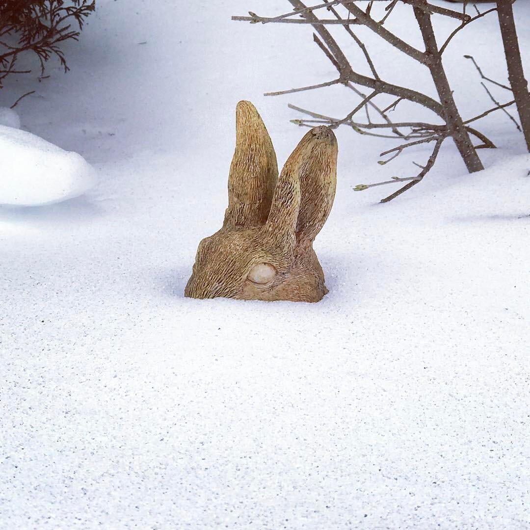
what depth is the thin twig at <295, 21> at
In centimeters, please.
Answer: 106.3 centimeters
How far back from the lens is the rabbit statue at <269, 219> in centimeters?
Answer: 103.3 centimeters
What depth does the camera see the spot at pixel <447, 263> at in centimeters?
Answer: 110.1 centimeters
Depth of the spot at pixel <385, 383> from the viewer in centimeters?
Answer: 88.3 centimeters
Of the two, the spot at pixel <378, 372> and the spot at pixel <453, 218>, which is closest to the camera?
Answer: the spot at pixel <378, 372>
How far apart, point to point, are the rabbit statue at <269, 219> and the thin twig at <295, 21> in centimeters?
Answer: 22.9 centimeters
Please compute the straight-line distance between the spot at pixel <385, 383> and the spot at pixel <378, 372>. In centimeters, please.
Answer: 1.7 centimeters
